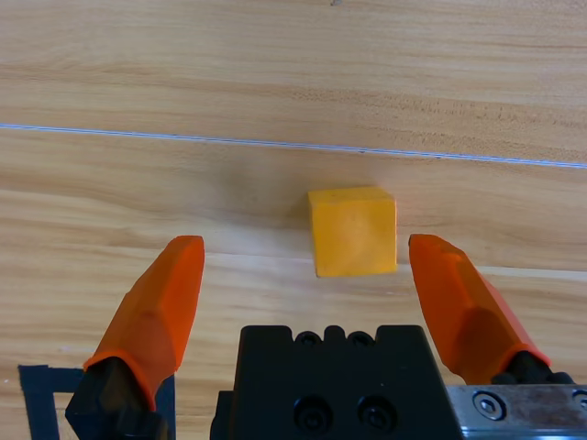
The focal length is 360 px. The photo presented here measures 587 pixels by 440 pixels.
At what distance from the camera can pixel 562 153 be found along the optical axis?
7.97 inches

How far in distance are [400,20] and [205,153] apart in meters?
0.123

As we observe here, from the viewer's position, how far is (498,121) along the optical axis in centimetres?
19.7

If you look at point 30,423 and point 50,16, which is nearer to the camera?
point 50,16

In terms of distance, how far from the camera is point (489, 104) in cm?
19.5

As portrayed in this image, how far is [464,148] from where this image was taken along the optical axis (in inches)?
7.90

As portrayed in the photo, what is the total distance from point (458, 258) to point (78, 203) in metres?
0.201

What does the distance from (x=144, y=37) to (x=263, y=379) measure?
0.604ft

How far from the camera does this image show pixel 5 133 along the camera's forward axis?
19.5 centimetres

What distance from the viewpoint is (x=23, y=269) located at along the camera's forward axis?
0.712 feet

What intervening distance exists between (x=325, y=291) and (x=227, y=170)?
0.094 m

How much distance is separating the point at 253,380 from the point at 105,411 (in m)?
0.032

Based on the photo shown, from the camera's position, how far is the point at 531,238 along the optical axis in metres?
0.217

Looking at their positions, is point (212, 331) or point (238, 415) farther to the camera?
point (212, 331)

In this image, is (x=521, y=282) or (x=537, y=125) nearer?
(x=537, y=125)

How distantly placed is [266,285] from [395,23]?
16.2cm

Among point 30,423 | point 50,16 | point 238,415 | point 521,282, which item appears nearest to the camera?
point 238,415

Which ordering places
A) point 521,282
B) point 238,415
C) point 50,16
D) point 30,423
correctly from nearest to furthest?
point 238,415
point 50,16
point 521,282
point 30,423

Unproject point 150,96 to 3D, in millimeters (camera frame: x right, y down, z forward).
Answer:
(-76, -70, 191)

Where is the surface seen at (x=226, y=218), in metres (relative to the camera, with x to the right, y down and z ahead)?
(-0.039, -0.005, 0.210)

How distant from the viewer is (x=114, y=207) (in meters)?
0.207

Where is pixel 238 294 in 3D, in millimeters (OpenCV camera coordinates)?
(-34, 42, 224)

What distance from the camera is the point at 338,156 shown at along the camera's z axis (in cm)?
20.1
